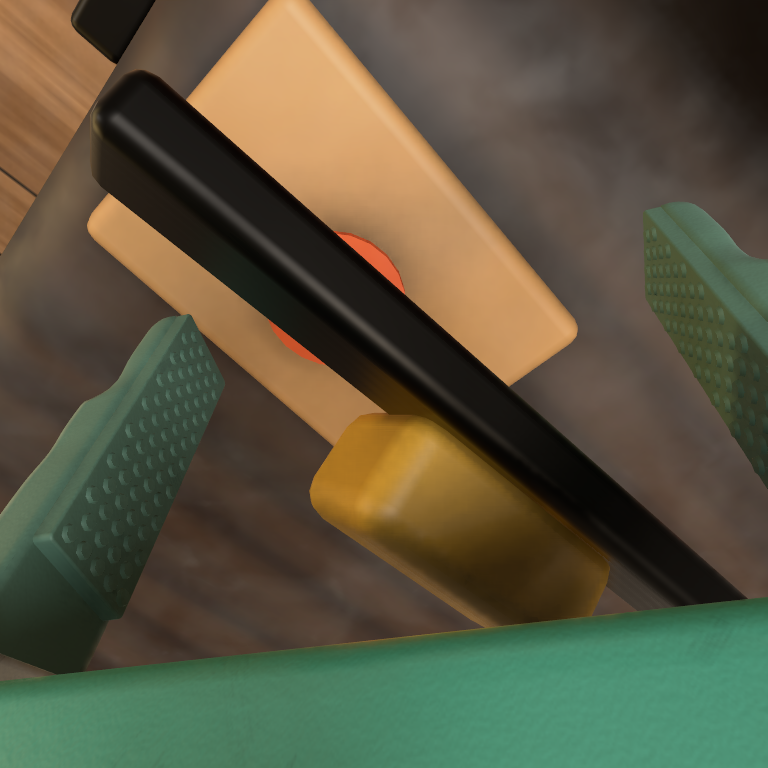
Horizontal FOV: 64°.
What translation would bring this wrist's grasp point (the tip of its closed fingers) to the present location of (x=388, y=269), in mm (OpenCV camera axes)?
(-5, -16, 38)

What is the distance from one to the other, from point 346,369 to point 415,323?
0.014m

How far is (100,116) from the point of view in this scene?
6.4 cm

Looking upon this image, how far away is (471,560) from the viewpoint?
0.085 m

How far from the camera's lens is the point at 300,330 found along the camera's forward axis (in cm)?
8.4

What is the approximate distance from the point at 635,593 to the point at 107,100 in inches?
4.15

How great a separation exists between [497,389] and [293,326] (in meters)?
0.029

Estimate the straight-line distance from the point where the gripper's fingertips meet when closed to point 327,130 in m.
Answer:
0.068

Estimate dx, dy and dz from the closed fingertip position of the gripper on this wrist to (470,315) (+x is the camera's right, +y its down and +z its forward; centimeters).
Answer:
(2.2, -0.5, 6.0)

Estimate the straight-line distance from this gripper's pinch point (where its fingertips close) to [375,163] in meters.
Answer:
0.060

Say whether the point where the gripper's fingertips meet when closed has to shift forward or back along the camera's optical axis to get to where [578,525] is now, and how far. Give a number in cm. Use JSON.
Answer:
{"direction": "back", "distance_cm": 5.5}

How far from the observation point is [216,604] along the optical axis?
30.1cm

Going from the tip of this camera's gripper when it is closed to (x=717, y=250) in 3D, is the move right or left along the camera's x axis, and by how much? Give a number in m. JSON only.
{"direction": "right", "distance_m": 0.052}

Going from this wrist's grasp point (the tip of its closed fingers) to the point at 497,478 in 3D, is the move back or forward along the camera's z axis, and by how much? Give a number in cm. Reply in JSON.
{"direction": "back", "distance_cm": 5.7}

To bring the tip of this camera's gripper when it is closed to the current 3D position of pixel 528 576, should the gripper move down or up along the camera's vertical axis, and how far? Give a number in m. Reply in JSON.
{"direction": "down", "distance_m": 0.046}

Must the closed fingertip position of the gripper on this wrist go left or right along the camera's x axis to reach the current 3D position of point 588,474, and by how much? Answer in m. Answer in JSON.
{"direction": "right", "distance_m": 0.023}

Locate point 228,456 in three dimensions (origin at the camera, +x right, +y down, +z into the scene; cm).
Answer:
(-6.4, 3.0, 25.4)

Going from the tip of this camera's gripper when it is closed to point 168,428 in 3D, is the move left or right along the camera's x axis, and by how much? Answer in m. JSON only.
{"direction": "left", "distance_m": 0.052}

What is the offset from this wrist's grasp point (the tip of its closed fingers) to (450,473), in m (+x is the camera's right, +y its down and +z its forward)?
(0.003, 0.031, -0.061)

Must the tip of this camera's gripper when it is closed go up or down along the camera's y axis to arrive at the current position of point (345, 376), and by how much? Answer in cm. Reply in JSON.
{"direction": "down", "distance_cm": 1.7}
